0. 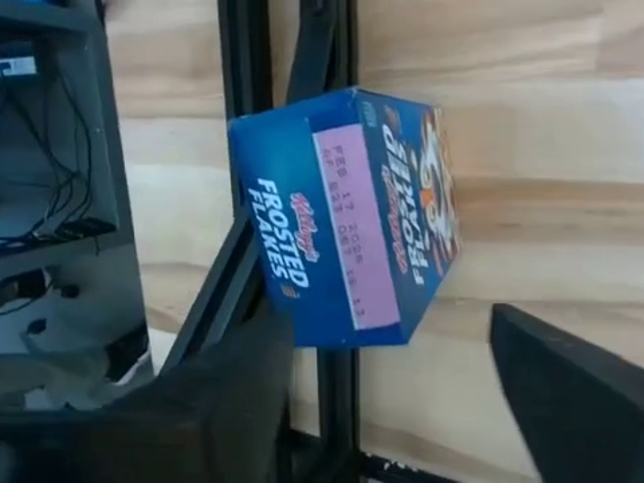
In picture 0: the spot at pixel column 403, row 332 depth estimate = 12 cm.
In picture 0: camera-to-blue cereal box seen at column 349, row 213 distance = 12 cm.
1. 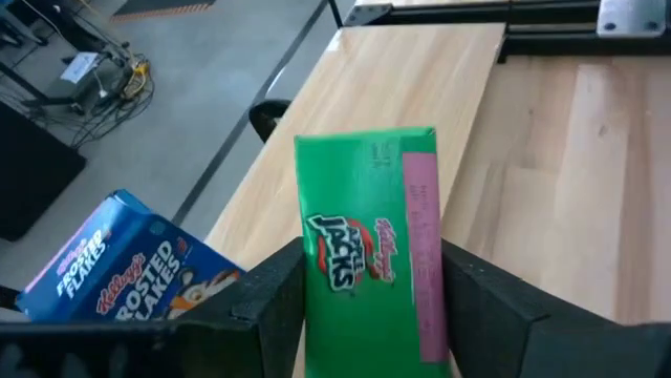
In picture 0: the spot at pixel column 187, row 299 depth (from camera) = 35 cm.
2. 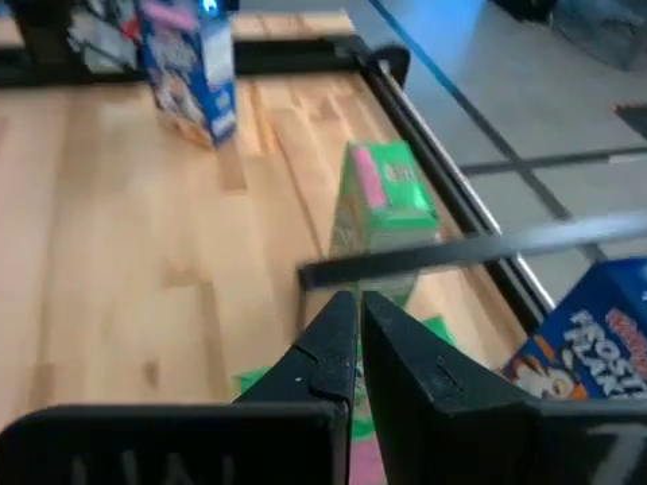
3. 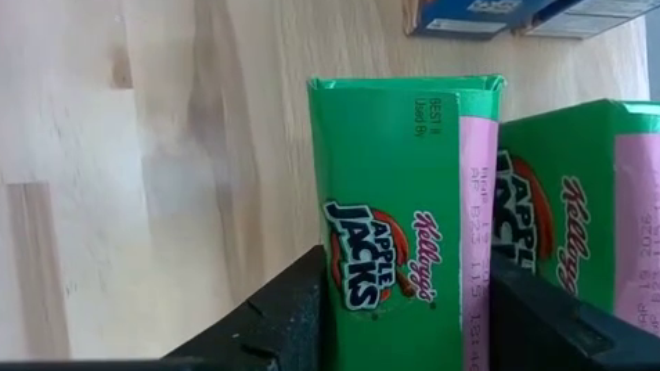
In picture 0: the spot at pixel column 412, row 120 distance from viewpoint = 16 cm.
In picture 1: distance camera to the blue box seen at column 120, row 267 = 17 cm.
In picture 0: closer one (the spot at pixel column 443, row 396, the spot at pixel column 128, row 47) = The spot at pixel column 443, row 396.
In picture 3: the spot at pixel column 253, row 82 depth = 25 cm.
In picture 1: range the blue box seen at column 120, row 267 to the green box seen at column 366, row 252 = 14 cm.
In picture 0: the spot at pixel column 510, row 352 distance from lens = 9 cm.
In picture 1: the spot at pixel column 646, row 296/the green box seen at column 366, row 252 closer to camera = The green box seen at column 366, row 252.
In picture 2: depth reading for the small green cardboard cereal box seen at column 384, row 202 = 24 cm.
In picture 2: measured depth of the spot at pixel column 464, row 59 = 261 cm.
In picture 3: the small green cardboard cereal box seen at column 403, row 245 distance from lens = 9 cm.
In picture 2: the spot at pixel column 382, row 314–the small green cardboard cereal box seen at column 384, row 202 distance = 16 cm.
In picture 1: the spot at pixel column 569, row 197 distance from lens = 27 cm.
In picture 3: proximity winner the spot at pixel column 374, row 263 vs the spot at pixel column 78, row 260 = The spot at pixel column 374, row 263.
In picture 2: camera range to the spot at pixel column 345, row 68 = 58 cm.
